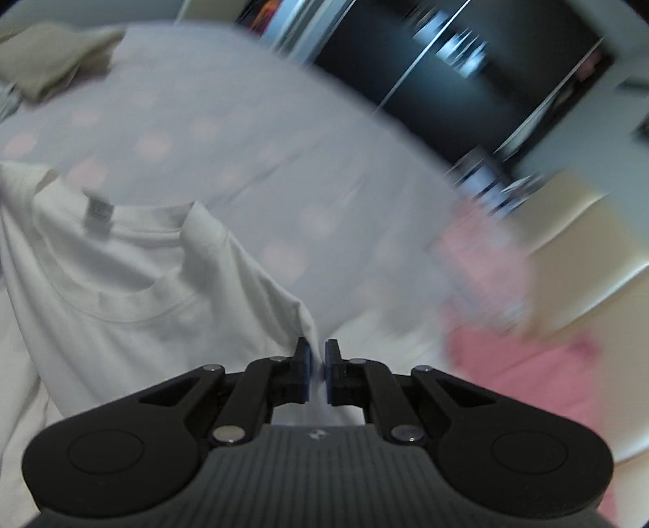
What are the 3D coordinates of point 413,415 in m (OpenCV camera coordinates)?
(0.022, 0.033, 0.063)

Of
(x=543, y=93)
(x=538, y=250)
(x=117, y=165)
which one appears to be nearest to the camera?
(x=117, y=165)

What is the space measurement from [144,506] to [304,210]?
0.604 meters

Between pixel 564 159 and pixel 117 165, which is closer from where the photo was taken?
pixel 117 165

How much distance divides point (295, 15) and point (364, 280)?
11.130 feet

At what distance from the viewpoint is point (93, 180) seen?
37.4 centimetres

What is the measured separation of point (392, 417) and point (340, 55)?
248.8 centimetres

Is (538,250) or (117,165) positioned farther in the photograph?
(538,250)

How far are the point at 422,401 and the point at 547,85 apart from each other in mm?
2451

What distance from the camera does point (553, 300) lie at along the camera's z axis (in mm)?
754

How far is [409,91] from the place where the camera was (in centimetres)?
185.4

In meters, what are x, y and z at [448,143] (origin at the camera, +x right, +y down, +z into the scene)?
(0.931, -0.955, 1.940)

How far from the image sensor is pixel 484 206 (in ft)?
3.717

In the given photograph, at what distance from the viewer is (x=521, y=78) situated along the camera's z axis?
1438mm

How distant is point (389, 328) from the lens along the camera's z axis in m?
0.547

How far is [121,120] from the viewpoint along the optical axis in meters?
0.477

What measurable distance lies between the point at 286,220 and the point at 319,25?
6.942ft

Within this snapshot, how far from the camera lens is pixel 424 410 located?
0.236 feet

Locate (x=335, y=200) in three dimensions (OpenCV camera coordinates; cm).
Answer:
(3.5, -17.1, 69.1)

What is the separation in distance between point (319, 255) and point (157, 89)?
2.009ft

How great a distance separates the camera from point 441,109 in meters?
1.830

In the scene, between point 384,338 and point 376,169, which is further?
point 376,169

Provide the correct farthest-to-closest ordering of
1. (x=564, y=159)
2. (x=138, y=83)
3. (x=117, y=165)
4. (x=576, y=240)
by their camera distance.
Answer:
1. (x=564, y=159)
2. (x=576, y=240)
3. (x=138, y=83)
4. (x=117, y=165)
